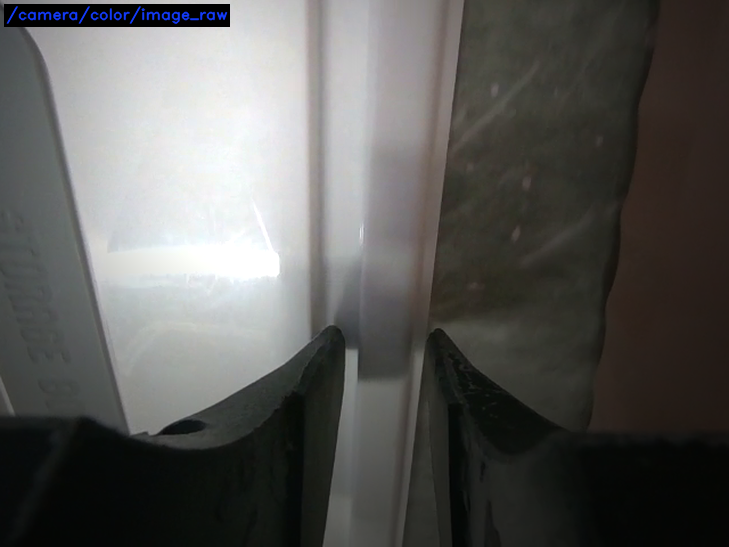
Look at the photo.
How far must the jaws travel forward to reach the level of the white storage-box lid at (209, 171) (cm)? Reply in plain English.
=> About 2.4cm, forward only.
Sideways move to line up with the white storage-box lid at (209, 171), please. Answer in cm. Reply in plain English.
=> I'd say 4.7cm to the left.
